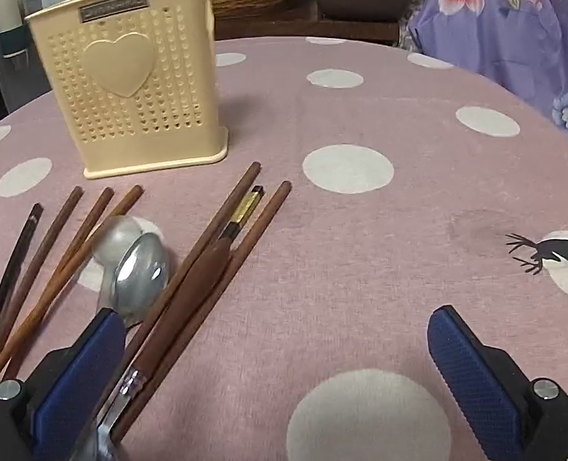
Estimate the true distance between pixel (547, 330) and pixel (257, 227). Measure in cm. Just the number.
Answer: 18.7
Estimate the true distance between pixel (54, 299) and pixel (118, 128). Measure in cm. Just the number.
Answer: 14.8
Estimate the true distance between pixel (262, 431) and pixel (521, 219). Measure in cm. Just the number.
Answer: 22.0
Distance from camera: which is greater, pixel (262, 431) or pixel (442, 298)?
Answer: pixel (442, 298)
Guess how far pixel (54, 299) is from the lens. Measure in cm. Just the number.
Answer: 20.5
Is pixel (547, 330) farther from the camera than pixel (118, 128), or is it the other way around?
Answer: pixel (118, 128)
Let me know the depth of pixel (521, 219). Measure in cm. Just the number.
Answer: 23.3
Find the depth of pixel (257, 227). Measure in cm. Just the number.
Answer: 23.9
